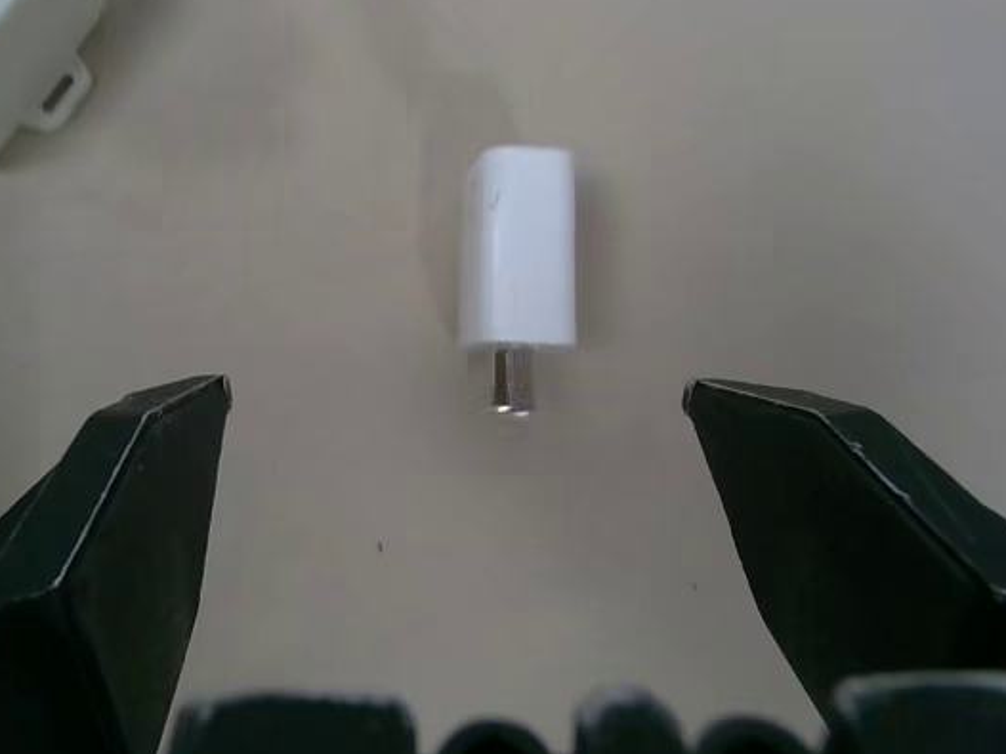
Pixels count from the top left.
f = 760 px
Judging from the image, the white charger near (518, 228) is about 70 mm long.
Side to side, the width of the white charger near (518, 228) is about 28 mm.
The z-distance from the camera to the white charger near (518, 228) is 185 mm.
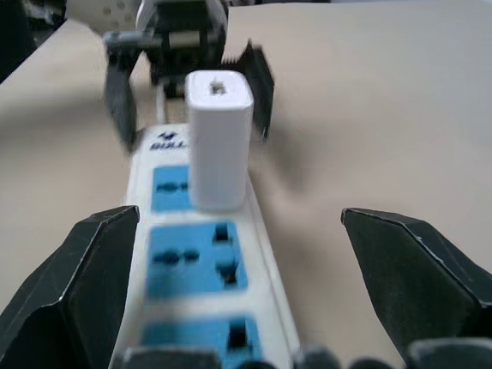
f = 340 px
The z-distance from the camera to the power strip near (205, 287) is 110 mm.
